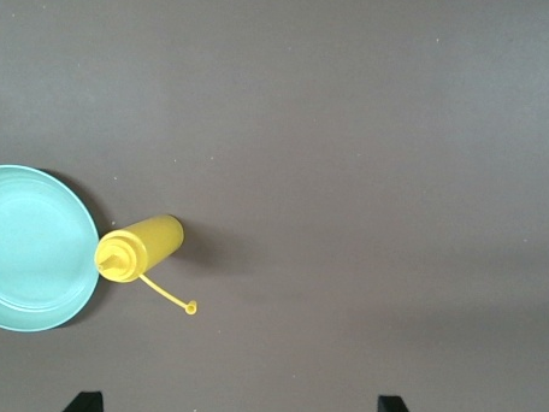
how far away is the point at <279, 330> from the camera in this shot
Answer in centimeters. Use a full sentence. Relative to the camera, the point at <279, 330> sits at a depth of 55.4 centimetres.
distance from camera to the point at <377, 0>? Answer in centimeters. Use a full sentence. The distance from the camera to the point at <377, 0> is 50.9 centimetres.
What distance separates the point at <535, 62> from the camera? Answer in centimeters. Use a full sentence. Measured from the camera, the point at <535, 62> is 50.6 centimetres away.
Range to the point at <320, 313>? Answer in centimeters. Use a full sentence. The point at <320, 313> appears at a camera distance of 54.9 centimetres.
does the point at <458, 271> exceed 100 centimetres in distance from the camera No
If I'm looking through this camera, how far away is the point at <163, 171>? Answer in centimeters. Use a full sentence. The range from the camera to the point at <163, 171> is 54.2 centimetres.
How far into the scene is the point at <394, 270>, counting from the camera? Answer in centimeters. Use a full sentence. The distance from the camera to the point at <394, 270> is 53.9 centimetres.
